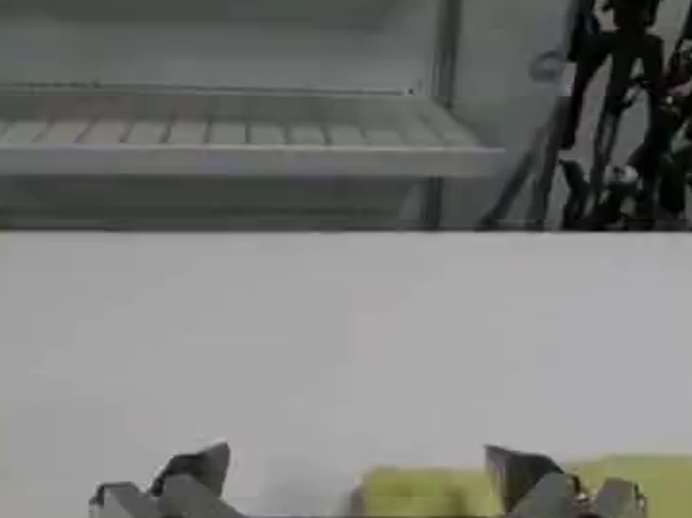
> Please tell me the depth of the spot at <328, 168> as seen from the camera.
~876 mm
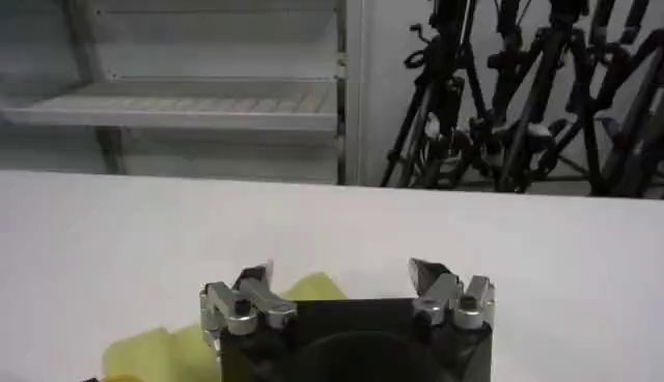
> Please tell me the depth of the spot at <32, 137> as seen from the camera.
~993 mm
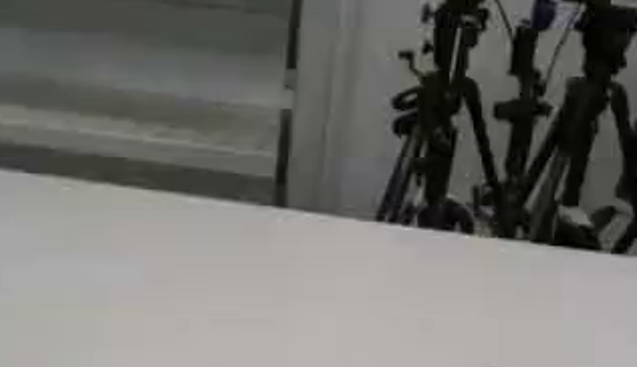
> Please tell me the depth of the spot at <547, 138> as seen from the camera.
~1224 mm
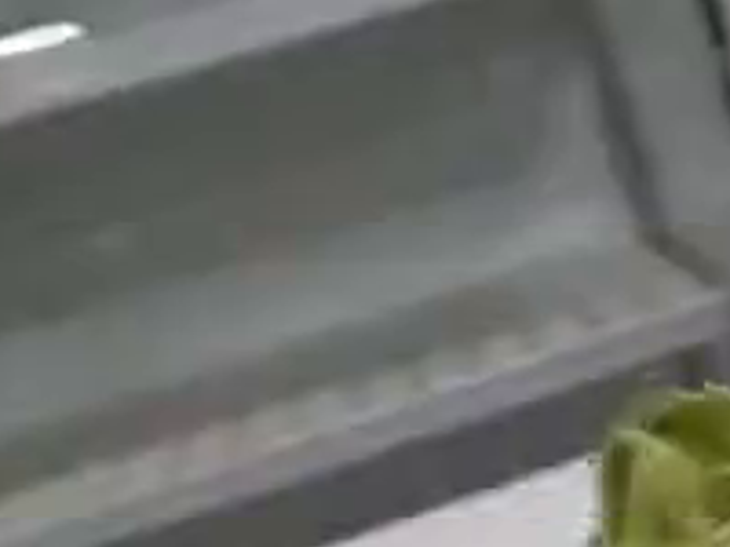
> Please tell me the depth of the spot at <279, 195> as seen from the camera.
~1413 mm
